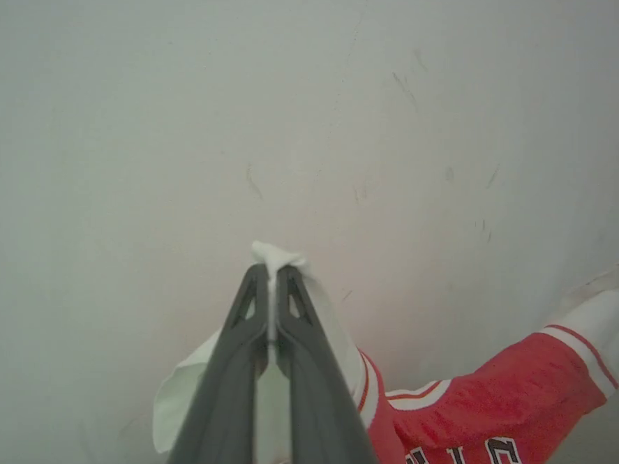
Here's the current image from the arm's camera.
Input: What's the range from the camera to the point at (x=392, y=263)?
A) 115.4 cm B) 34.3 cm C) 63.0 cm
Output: B
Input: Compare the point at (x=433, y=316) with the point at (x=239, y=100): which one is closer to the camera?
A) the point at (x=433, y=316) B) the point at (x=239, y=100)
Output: B
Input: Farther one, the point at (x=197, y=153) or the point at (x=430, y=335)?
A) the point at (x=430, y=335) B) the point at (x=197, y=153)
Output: A
